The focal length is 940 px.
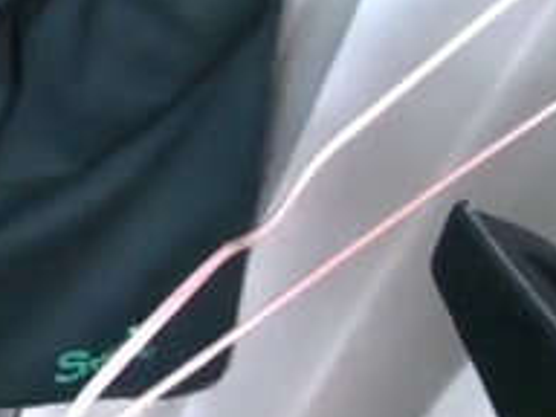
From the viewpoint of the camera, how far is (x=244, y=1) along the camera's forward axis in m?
0.541

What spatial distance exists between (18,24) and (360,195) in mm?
319

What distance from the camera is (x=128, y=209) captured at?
64.8 centimetres

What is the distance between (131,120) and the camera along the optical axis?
22.98 inches

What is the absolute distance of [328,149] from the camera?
0.669 metres

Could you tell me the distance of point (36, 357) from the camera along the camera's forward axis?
0.740 metres

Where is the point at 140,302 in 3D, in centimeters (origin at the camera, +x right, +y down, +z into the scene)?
(-10.5, 7.1, 72.0)

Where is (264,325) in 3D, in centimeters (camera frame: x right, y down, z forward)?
(-1.4, 10.1, 83.8)

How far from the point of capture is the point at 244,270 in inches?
28.05

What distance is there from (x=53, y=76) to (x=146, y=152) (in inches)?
3.24

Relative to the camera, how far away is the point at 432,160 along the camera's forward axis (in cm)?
74.0

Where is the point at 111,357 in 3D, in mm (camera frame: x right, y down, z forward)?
(-133, 119, 751)

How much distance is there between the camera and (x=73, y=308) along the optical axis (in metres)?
0.710

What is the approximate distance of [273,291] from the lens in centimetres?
80.1
